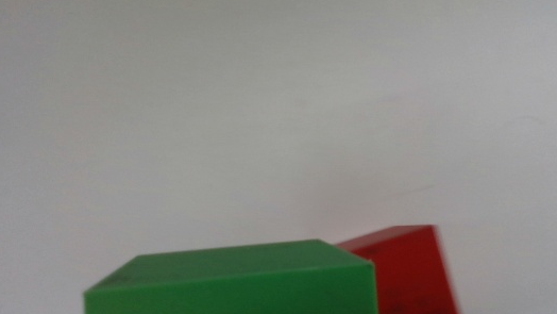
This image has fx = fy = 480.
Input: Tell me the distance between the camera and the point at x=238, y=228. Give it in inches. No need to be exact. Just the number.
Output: 9
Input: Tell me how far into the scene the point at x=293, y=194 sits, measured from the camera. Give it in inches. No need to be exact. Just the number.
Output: 9
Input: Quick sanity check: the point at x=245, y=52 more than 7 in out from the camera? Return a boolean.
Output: True
